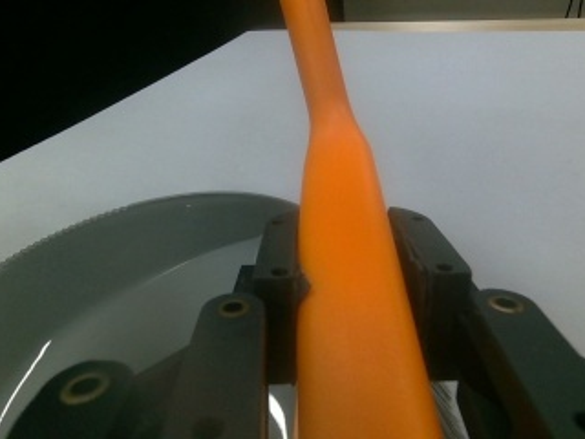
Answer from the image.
### Find which of pixel column 470, row 136 and pixel column 456, row 231 lies farther from the camera.
pixel column 470, row 136

### Pixel column 41, row 74 vs pixel column 437, row 317, which is nearer the lens?
pixel column 437, row 317

### Is pixel column 573, row 70 farther from the camera than pixel column 240, row 322, or is it the other way around?
pixel column 573, row 70

### Quick one: depth of pixel column 293, row 83 (cm)? Digits only.
35.3

